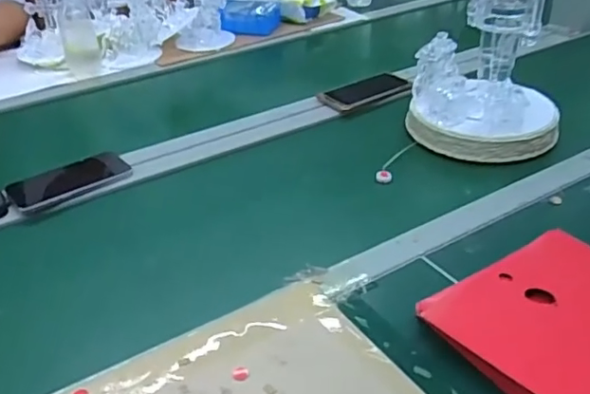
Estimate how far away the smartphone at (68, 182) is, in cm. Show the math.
Opposite edges: (11, 202), (126, 163)
Real span across the view ≈ 16.7 cm
Apparent span = √((126 - 11)² + (202 - 163)²) = 121 px
Focal length ≈ 570 px
Depth = focal length · real span / apparent span = 570 · 16.7 / 121 = 78.7 cm
